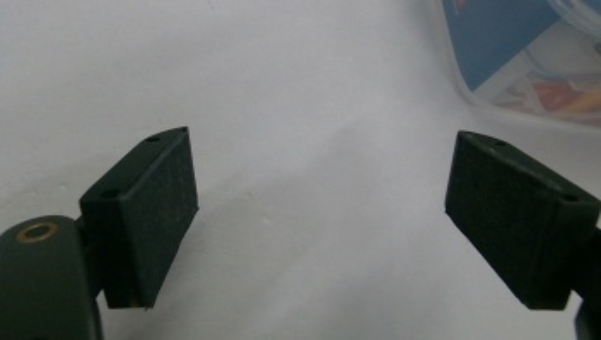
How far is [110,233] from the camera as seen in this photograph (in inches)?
2.72

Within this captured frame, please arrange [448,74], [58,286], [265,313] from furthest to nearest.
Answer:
1. [448,74]
2. [265,313]
3. [58,286]

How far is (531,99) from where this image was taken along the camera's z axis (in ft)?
0.61

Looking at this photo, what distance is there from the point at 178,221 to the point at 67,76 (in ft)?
0.25

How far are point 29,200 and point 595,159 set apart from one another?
0.24m

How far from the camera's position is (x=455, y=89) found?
18.0 centimetres

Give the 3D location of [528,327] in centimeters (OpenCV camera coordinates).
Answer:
(8.3, 5.7, 13.5)

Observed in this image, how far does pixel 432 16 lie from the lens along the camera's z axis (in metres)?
0.20

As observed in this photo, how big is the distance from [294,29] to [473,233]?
0.382ft

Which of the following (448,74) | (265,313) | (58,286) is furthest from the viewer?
(448,74)

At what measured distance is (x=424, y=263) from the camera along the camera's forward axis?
0.13 metres

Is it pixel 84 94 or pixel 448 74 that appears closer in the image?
pixel 84 94

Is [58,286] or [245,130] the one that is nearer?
[58,286]

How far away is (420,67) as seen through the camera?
179 mm

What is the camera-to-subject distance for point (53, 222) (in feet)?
0.23

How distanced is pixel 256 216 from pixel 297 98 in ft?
0.18

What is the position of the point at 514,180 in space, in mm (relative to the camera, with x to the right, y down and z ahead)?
(47, 2, 82)

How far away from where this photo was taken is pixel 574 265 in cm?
7.4

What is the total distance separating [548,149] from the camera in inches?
7.09

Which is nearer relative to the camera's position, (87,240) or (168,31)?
(87,240)

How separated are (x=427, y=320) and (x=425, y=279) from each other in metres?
0.01

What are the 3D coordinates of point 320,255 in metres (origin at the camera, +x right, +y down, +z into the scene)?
(0.007, 0.029, 0.126)

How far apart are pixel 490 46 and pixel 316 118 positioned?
0.313ft
